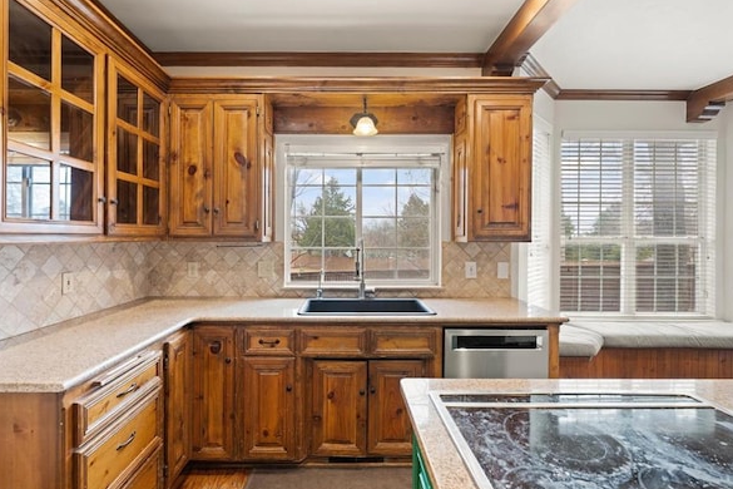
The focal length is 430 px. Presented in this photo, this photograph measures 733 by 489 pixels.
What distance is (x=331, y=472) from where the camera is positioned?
2.49 m

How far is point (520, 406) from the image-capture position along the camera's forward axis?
3.97 feet

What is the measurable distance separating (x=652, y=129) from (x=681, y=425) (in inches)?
137

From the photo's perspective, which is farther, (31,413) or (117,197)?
(117,197)

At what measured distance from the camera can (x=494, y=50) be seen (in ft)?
9.54

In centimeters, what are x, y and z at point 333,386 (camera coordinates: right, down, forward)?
(-18, 82, 250)

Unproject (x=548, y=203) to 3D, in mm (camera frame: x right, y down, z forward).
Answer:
(1536, -344, 3619)

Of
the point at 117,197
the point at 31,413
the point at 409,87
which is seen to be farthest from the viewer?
the point at 409,87

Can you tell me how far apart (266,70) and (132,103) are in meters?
1.07

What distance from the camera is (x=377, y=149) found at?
319cm

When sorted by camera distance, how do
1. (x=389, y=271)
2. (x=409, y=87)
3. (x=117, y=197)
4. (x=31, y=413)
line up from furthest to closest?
(x=389, y=271) > (x=409, y=87) > (x=117, y=197) > (x=31, y=413)

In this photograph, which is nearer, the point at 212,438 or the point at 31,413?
the point at 31,413

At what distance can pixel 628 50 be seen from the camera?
303cm

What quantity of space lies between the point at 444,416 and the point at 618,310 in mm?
3325

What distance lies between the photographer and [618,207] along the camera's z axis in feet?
12.3

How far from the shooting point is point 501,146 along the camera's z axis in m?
2.78

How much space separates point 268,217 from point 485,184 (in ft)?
4.85

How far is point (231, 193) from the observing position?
9.18 ft

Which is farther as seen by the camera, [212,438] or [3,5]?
[212,438]

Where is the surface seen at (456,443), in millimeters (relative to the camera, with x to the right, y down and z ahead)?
(204, 447, 972)

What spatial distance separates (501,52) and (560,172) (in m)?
1.36

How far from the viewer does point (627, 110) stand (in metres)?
3.74

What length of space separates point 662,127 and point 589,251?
4.18 ft
